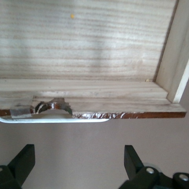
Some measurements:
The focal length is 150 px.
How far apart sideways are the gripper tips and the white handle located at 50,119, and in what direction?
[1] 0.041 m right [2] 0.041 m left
[2]

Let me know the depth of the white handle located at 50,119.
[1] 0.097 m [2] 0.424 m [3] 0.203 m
[3]

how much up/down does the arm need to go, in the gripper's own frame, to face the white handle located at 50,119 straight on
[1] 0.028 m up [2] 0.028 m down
[1]

